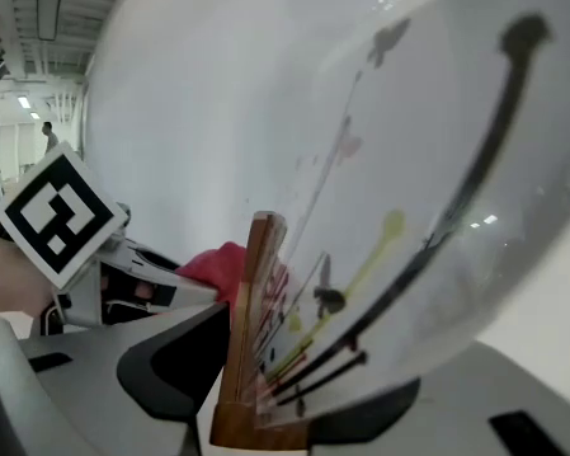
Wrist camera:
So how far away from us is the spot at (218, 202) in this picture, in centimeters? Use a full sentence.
The range from the camera to the spot at (218, 202) is 35.3 centimeters.
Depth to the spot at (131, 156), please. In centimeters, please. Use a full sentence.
Looking through the camera, the spot at (131, 156) is about 56.5 centimeters away.
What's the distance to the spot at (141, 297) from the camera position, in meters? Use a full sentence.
The distance from the camera to the spot at (141, 297) is 0.128 meters.
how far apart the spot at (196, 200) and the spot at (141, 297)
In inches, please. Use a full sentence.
As the crow flies, the spot at (196, 200) to the spot at (141, 297) is 11.9 inches.
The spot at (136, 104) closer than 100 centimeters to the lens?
Yes.
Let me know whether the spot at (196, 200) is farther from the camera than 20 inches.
No.
